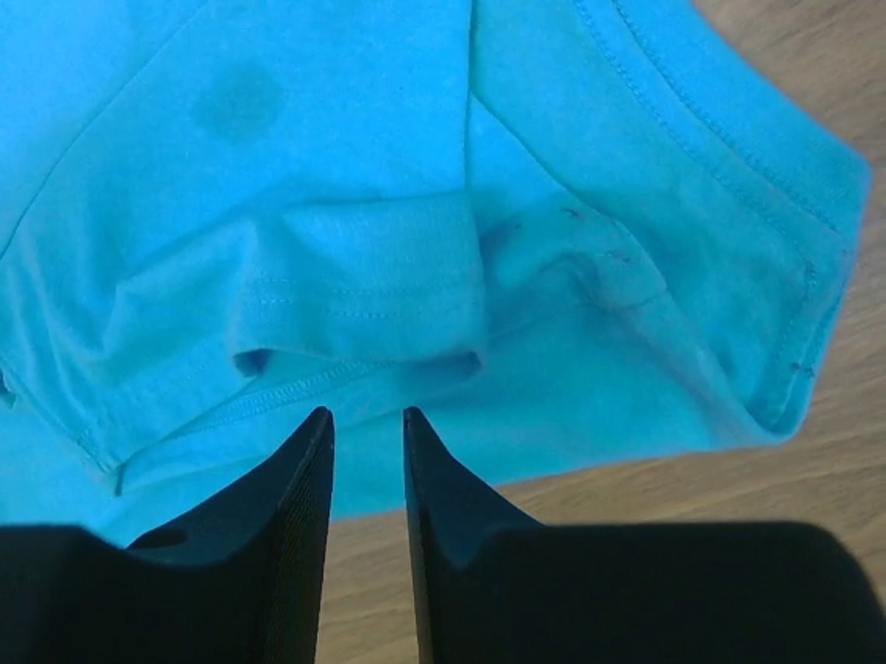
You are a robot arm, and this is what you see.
<question>In image terms, is the turquoise cloth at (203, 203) left of the end effector? True or false?</question>
<answer>true</answer>
<question>How much approach distance remains between the fingertips and the turquoise cloth in mm? Leave out the unit.</question>
<answer>71</answer>
